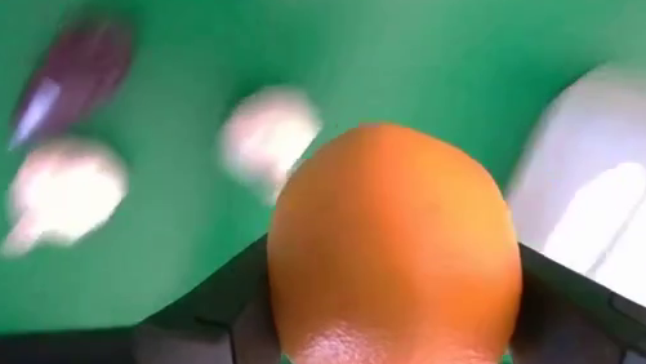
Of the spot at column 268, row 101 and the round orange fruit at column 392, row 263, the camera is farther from the spot at column 268, row 101.
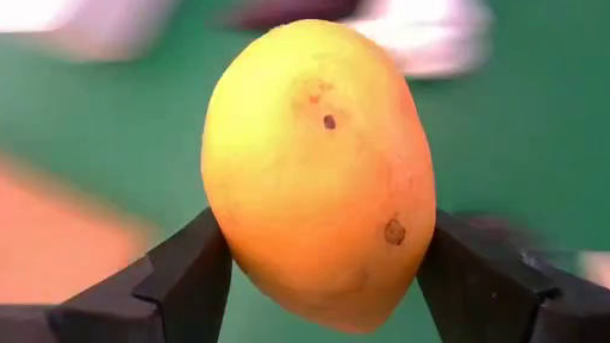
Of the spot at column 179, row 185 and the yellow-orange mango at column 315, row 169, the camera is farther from the spot at column 179, row 185.
